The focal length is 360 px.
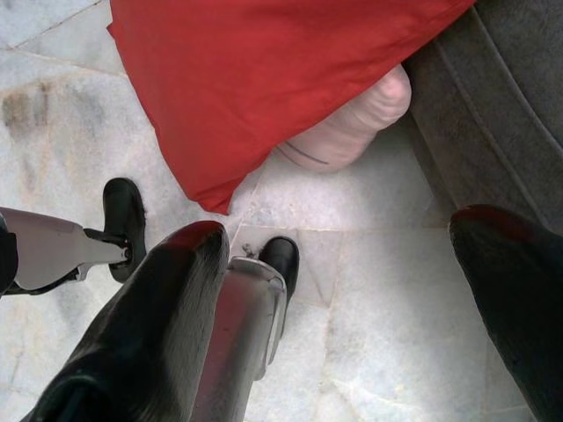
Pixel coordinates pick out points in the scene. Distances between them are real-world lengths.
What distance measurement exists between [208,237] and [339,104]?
0.890 ft

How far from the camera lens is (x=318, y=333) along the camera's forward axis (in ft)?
2.092

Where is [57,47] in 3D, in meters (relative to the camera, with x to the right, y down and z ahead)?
(-0.416, -0.298, 0.666)

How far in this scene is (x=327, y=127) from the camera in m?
0.428

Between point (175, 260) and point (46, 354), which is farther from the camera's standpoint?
point (46, 354)

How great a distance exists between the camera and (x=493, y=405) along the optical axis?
62.3 cm

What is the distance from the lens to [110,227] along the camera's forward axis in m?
0.601

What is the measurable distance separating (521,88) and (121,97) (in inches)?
24.85

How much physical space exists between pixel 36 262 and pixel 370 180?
498mm

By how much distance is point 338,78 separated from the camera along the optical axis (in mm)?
296

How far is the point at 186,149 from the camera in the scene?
1.664 feet

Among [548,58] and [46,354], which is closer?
[548,58]

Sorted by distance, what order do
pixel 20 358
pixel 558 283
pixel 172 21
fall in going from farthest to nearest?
pixel 20 358 → pixel 172 21 → pixel 558 283

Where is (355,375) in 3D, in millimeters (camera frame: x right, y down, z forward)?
(136, 304, 634)

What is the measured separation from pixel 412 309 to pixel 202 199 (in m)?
0.413

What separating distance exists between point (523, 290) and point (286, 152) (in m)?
0.476

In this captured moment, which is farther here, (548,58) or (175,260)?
(548,58)

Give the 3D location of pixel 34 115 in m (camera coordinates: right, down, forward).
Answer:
(-0.467, -0.173, 0.677)

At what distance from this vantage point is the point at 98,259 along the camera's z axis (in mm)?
515

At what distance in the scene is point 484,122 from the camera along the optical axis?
0.976ft

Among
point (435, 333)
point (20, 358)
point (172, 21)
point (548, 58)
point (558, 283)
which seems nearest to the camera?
point (558, 283)

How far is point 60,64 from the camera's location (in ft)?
2.192

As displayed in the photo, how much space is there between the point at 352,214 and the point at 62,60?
609 mm
